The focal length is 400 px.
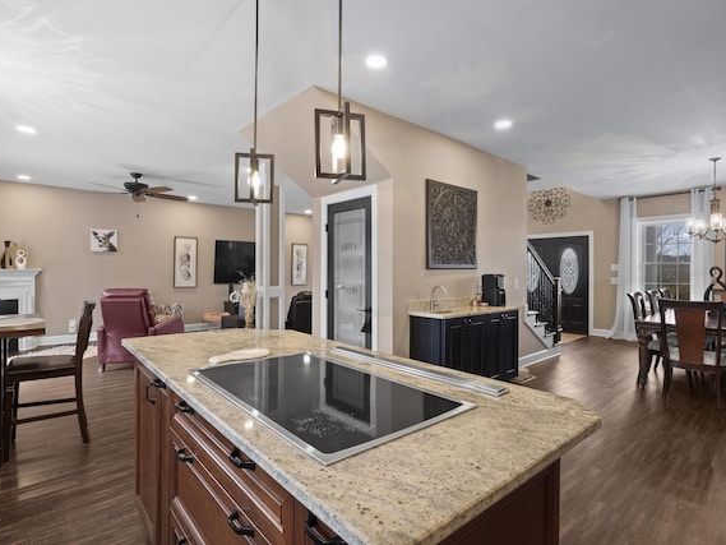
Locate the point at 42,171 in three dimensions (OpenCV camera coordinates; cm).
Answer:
(-457, -144, 576)

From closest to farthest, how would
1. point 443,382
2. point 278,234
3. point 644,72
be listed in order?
point 443,382 < point 644,72 < point 278,234

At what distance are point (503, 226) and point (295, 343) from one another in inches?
149

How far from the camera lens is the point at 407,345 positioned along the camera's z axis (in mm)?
3941

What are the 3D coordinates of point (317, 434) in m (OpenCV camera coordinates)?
(-0.12, 0.41, 1.00)

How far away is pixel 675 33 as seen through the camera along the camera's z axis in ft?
8.06

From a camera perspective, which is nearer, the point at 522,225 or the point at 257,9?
the point at 257,9

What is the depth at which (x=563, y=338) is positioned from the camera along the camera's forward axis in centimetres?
749

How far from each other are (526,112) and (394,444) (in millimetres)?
3579

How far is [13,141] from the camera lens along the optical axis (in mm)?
4420

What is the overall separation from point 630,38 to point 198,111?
3428 mm

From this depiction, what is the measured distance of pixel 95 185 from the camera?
6636 mm

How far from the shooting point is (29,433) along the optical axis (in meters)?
3.24

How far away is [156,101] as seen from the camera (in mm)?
3447

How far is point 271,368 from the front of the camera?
64.9 inches

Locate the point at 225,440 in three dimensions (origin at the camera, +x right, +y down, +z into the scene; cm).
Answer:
(-40, 49, 116)

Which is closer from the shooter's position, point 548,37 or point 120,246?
point 548,37

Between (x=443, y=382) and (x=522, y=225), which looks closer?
(x=443, y=382)

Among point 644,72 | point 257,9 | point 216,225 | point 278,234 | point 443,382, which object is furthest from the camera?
point 216,225

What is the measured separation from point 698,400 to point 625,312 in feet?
12.6

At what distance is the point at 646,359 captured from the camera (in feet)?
14.3

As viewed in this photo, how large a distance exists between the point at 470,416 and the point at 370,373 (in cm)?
52

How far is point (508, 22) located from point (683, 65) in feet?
5.02
